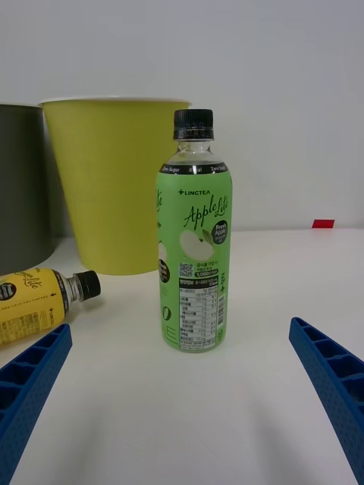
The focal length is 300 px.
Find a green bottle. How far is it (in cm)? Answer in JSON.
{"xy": [193, 198], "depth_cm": 21.9}
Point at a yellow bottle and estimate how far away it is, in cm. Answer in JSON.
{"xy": [24, 304], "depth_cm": 27.2}
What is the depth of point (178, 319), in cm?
26.1
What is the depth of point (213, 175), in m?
0.219
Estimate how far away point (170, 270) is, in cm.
24.8
